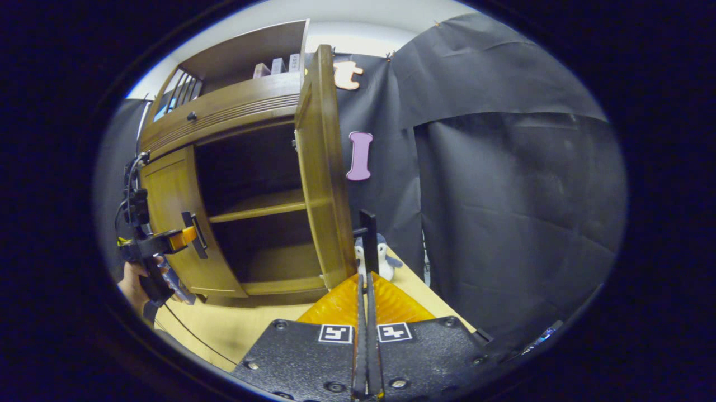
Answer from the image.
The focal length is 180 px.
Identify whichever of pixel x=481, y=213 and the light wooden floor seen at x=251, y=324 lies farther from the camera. pixel x=481, y=213
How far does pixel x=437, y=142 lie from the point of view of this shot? ~0.685 m
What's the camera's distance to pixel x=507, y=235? ~0.457 m
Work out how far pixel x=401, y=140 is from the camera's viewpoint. ~1.044 m
